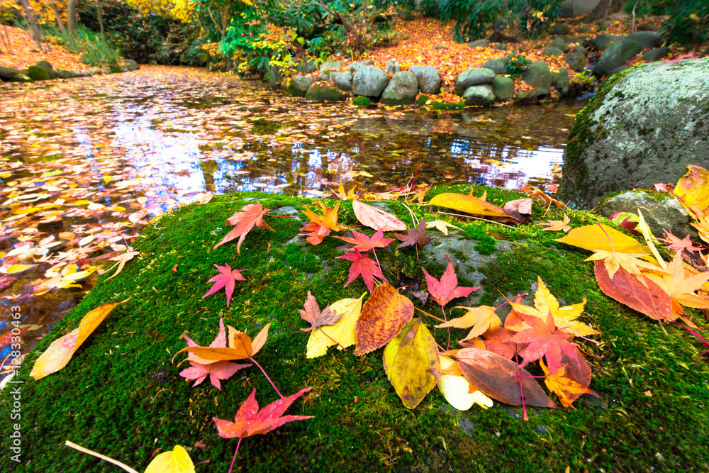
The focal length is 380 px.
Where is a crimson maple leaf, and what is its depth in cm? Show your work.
Location: (257, 418)
Edges: (217, 430), (311, 388)
Size in pixels = sqrt((311 - 217)^2 + (430 - 388)^2) = 103 px
Physical size ≈ 6.1 cm
Distance from the camera = focal length * physical size / size in pixels = 380 * 6.1 / 103 = 22.5 cm
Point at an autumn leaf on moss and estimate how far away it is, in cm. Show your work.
Location: (70, 342)
Edges: (32, 377), (129, 297)
Size in pixels = sqrt((129 - 32)^2 + (377 - 297)^2) = 126 px
Physical size ≈ 9.3 cm
Distance from the camera = focal length * physical size / size in pixels = 380 * 9.3 / 126 = 28.0 cm
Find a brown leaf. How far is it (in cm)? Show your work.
Location: (500, 378)
Edges: (456, 354), (555, 407)
Size in pixels = sqrt((555 - 456)^2 + (407 - 354)^2) = 112 px
Physical size ≈ 7.1 cm
Distance from the camera = focal length * physical size / size in pixels = 380 * 7.1 / 112 = 24.1 cm
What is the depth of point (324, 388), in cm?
24.9
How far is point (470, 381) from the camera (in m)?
0.245
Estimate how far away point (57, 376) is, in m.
0.268
